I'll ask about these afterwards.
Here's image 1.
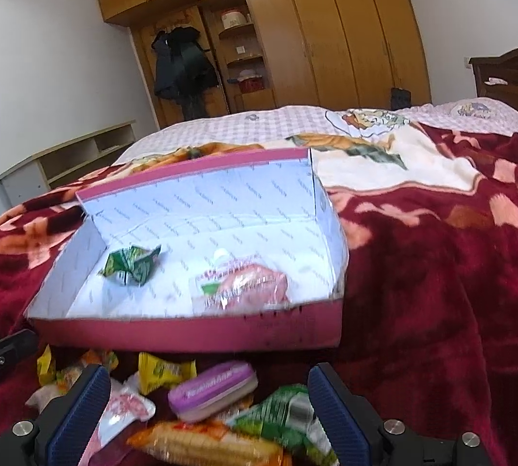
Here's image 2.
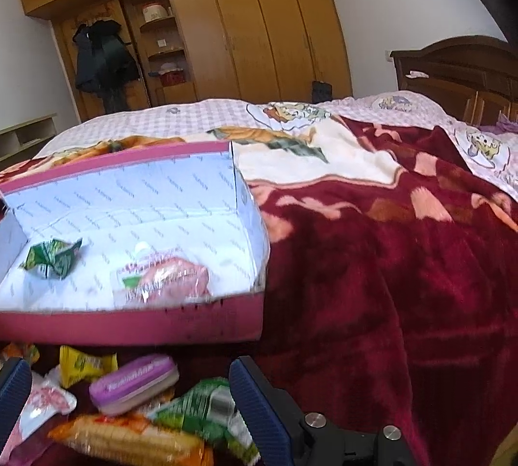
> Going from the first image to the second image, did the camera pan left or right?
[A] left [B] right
[B] right
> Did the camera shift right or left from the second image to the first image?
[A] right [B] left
[B] left
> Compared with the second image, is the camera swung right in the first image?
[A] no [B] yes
[A] no
